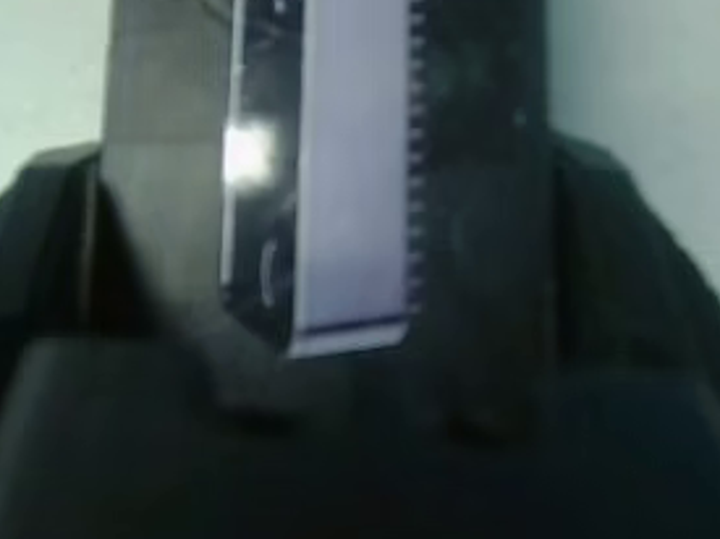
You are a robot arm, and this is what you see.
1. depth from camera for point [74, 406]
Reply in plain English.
I'd estimate 5.4 cm.
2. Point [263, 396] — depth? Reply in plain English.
About 8.7 cm.
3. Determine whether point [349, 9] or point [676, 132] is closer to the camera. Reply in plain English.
Point [349, 9] is closer to the camera.
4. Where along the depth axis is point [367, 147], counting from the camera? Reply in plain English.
Its depth is about 9.1 cm.
